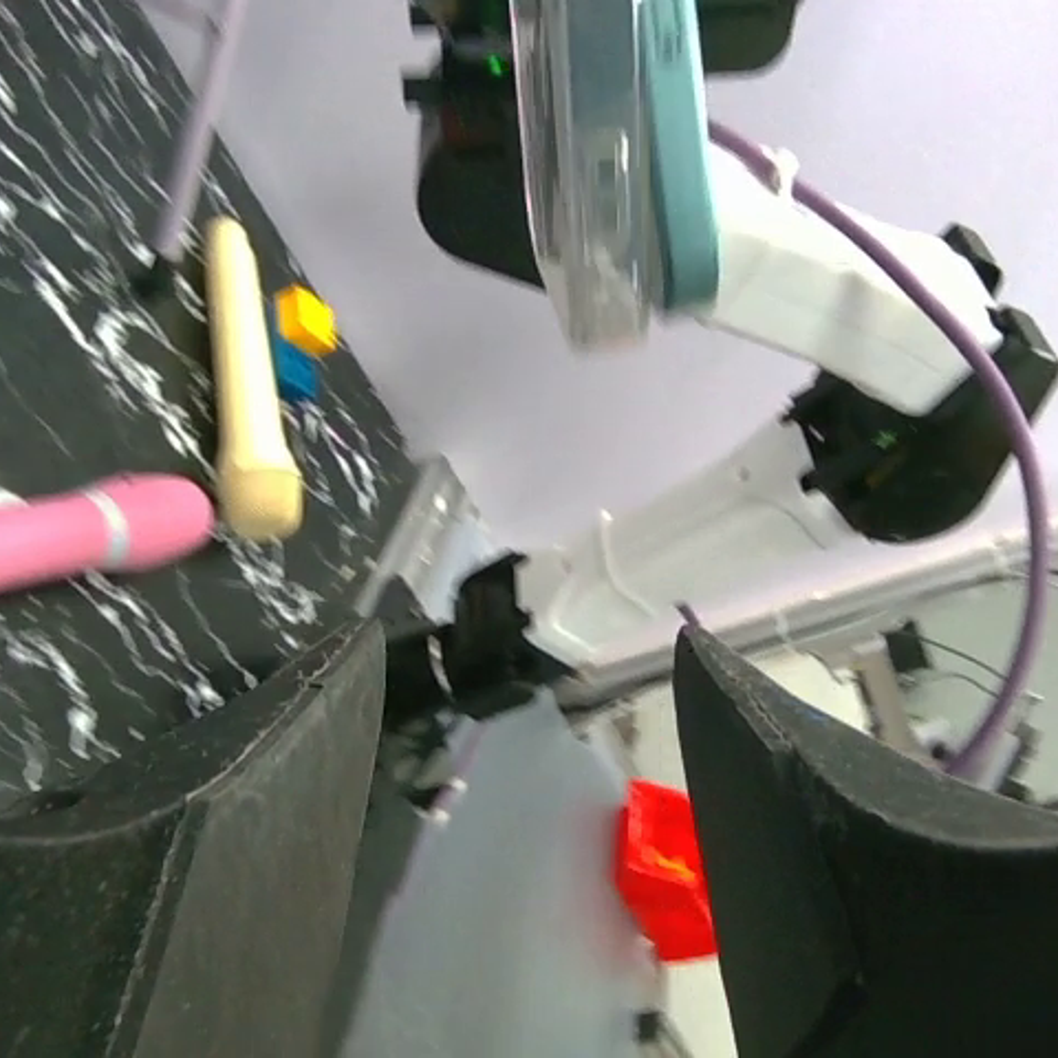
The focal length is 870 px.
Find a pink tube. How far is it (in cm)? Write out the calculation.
Pixel: (128, 523)
Endpoints: (18, 502), (34, 585)
Apparent size = sqrt((34 - 18)^2 + (585 - 502)^2) = 85 px
Actual size ≈ 3.5 cm
Depth = focal length * actual size / apparent size = 870 * 3.5 / 85 = 35.8 cm
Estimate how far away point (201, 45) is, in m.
0.65
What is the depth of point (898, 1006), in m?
0.06
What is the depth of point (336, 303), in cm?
75.9
